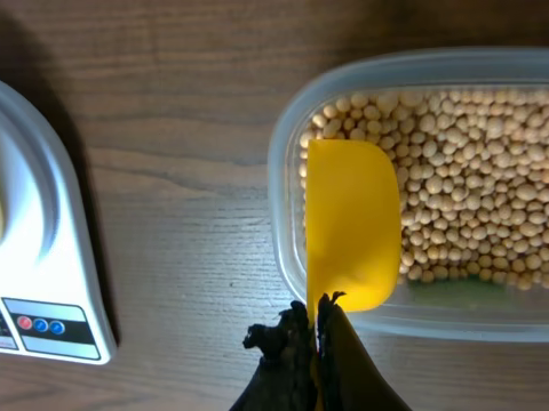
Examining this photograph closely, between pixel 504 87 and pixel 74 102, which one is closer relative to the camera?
pixel 504 87

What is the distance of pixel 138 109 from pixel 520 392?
0.318 m

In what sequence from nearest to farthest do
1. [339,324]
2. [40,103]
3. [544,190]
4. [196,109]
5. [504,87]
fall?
[339,324] → [504,87] → [544,190] → [196,109] → [40,103]

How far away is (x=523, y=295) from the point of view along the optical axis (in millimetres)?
165

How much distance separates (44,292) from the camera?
0.277 metres

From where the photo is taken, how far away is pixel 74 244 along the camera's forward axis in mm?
256

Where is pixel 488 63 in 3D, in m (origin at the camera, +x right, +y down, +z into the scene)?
(0.078, -0.052, 0.129)

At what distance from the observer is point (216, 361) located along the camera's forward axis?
0.292 meters

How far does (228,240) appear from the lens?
0.254m

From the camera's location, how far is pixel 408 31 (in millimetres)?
189

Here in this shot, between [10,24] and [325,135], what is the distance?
216mm

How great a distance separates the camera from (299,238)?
0.172 meters

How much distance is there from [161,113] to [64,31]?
0.075 metres

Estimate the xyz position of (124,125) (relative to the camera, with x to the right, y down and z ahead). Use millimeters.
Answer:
(-95, -52, 243)

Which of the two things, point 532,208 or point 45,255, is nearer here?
point 532,208

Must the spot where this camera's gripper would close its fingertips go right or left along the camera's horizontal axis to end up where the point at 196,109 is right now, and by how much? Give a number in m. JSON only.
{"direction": "left", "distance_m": 0.054}

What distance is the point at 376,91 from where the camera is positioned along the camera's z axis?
0.148 metres

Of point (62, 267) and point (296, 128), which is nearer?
point (296, 128)

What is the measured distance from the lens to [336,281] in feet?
0.350

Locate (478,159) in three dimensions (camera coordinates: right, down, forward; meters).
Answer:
(0.096, -0.022, 0.166)

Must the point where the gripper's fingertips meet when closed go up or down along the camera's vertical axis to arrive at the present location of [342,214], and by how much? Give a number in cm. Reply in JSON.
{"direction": "up", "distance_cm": 3.2}

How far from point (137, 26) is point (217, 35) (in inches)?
1.93

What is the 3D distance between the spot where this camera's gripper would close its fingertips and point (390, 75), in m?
0.102

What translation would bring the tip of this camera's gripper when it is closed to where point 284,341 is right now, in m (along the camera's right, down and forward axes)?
(-0.005, -0.005, -0.016)

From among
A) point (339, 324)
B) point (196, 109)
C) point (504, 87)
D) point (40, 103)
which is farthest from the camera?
point (40, 103)

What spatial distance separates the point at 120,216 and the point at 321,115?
175mm

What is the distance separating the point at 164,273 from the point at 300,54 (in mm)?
177
